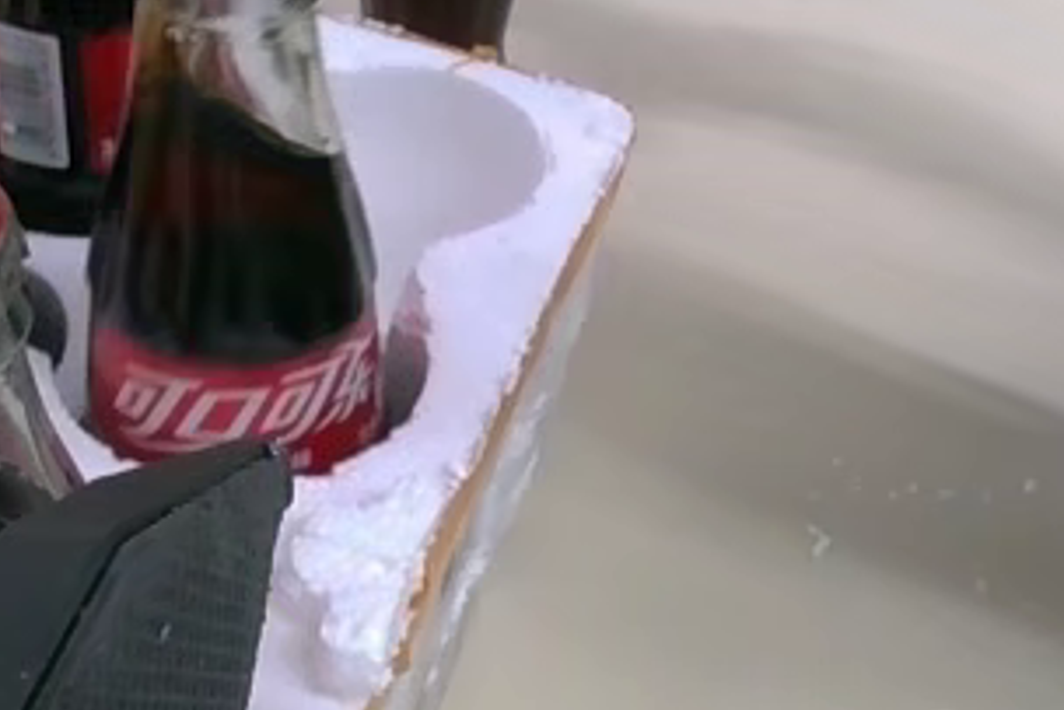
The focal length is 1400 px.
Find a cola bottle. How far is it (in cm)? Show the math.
Pixel: (236, 334)
Endpoints: (113, 166), (348, 166)
Apparent size = 348 - 113 = 235 px
Real size: about 3.7 cm
Distance from the camera = focal length * real size / apparent size = 1400 * 3.7 / 235 = 22.0 cm
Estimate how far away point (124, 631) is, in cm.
7.2
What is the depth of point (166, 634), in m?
0.078
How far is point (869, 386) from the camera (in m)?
0.427
